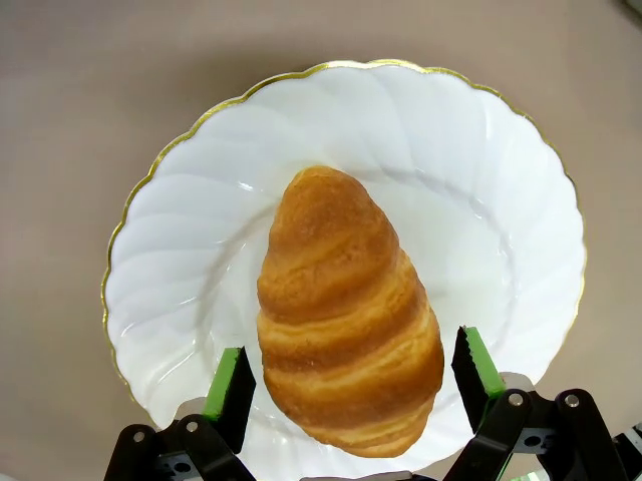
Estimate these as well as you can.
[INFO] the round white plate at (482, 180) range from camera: 12.7 centimetres
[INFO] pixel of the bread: (346, 301)
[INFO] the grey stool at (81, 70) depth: no grey stool in view
